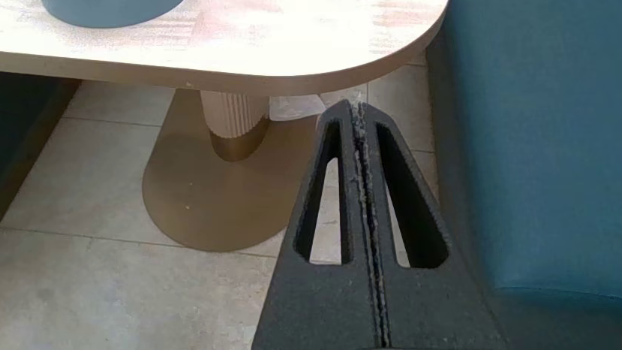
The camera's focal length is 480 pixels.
range to pixel (x=578, y=33) - 83 centimetres
camera-to-pixel (x=10, y=334) distance - 92 centimetres
pixel (x=259, y=126) → pixel (x=10, y=334) length - 65 centimetres
closer: pixel (x=323, y=19) or pixel (x=553, y=235) - Pixel (x=323, y=19)
pixel (x=169, y=95) depth value - 129 centimetres
